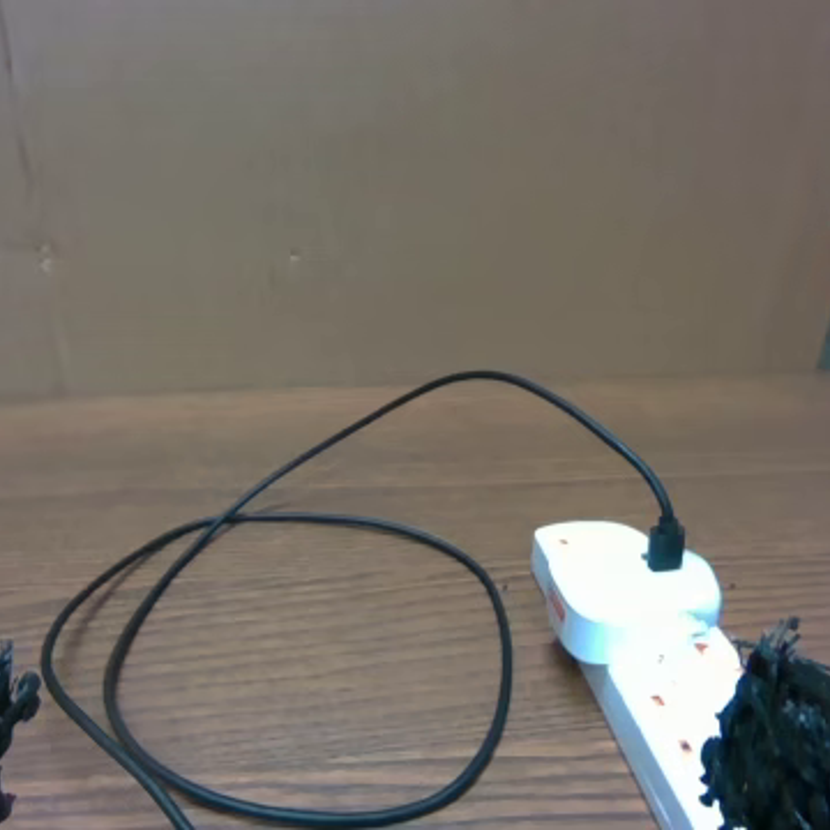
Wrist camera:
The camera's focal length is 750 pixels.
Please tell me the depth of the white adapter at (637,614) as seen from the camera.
306 mm
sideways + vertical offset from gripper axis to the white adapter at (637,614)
106 mm to the right, 132 mm down
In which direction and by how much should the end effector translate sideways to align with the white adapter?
106 mm to the right
